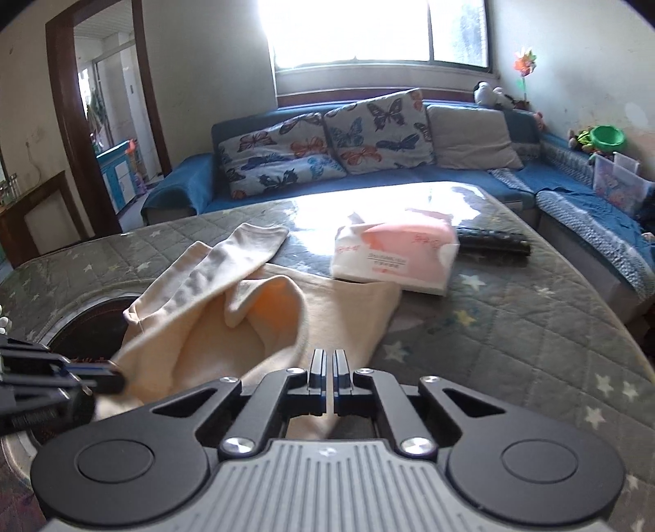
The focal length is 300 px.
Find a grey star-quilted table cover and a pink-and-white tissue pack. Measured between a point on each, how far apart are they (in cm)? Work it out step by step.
Grey star-quilted table cover: pixel (512, 327), depth ≈ 24.7 cm
Pink-and-white tissue pack: pixel (393, 258), depth ≈ 28.9 cm
Offset in the image plane ≈ 12.9 cm
Depth offset = 28.9 − 24.7 = 4.2 cm
Distance = √(offset in the image plane² + depth offset²) = √(12.9² + 4.2²) = 13.6 cm
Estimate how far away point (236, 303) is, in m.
0.27
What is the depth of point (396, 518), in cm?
3.6
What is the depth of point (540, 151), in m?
1.70
